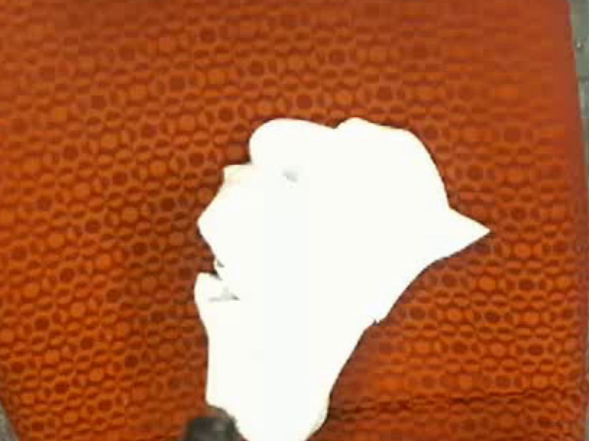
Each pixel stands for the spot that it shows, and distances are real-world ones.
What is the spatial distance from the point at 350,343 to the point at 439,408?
11.4cm

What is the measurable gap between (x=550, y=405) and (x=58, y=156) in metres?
0.431

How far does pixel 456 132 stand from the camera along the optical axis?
2.530 ft

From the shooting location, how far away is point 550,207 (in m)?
0.783

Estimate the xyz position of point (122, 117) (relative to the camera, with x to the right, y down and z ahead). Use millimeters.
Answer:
(-127, -75, 797)

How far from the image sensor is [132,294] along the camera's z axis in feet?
2.784

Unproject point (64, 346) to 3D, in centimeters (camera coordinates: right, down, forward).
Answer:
(-18.8, 10.4, 86.5)

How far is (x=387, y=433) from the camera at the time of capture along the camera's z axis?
33.52 inches

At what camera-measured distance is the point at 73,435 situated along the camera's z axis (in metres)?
0.897

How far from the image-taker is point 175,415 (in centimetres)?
88.4

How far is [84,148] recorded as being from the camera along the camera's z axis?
2.644 ft

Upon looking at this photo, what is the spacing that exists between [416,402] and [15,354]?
1.086 ft

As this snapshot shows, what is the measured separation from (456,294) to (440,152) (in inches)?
4.49

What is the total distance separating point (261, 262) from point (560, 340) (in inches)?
9.90

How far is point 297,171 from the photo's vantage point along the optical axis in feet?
2.495

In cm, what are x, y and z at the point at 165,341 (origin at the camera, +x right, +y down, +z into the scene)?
(-10.5, 10.0, 86.2)

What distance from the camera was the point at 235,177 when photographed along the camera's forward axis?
76.5cm
